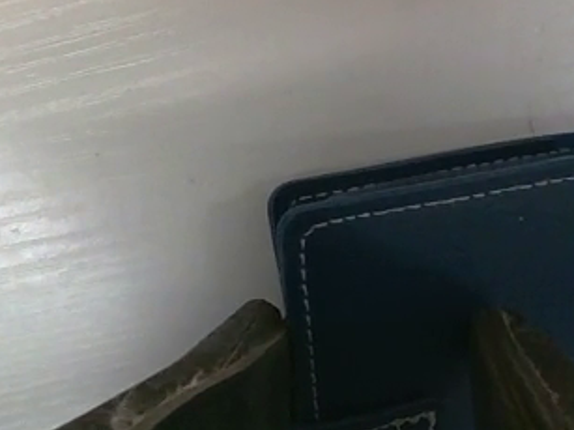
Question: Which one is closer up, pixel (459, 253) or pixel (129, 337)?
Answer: pixel (459, 253)

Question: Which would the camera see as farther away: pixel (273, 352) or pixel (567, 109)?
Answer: pixel (567, 109)

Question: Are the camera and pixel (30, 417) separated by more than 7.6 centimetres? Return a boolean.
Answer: true

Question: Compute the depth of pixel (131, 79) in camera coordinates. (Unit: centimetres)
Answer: ~15.0 centimetres

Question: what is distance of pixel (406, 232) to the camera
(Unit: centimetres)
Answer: ~14.0 centimetres

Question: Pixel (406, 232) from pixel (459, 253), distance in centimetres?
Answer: ~1.1 centimetres

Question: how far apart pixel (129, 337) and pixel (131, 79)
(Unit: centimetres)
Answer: ~5.2 centimetres

